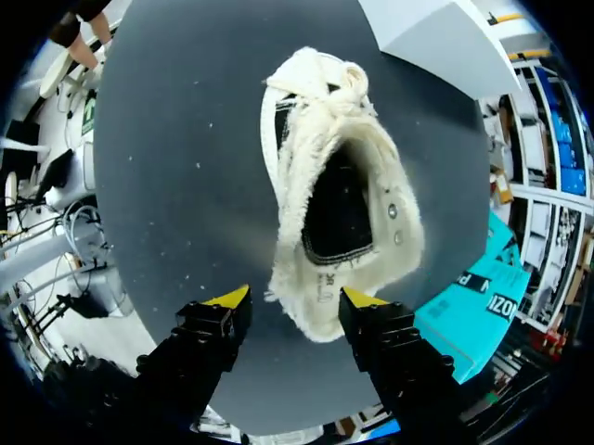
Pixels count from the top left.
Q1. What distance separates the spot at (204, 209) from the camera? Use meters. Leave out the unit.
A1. 0.164

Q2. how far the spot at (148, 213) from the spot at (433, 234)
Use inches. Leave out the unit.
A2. 14.1

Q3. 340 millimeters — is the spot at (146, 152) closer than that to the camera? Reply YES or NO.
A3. YES

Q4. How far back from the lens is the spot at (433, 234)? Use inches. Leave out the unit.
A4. 9.5

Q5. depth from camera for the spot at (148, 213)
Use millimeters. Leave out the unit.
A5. 150

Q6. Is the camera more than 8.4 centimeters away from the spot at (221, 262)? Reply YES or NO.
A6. YES

